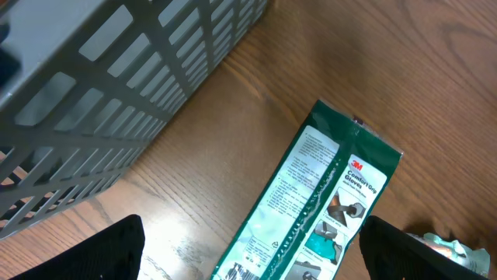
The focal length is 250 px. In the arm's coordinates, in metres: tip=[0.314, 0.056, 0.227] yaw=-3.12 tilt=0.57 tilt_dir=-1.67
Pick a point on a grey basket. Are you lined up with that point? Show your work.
Grey basket: pixel (90, 102)
Where the gripper would land: (234, 186)
Offset right in the image ≈ -0.077 m
Offset up in the image ≈ 0.055 m
Image right, in the arm's axes = (cos(yaw), sin(yaw)) = (cos(-3.12), sin(-3.12)) = (-1.000, -0.022)
Image up, in the arm's axes = (-sin(yaw), cos(yaw)) = (0.022, -1.000)
Move = offset right × image right + offset up × image up = -0.077 × (-1.000, -0.022) + 0.055 × (0.022, -1.000) = (0.078, -0.053) m
Goal = tip + move = (0.314, 0.056) + (0.078, -0.053) = (0.392, 0.003) m
Distance to move = √(0.078² + (-0.053)²) = 0.094 m
Lined up (within 0.02 m)? 0.094 ≥ 0.02, so no
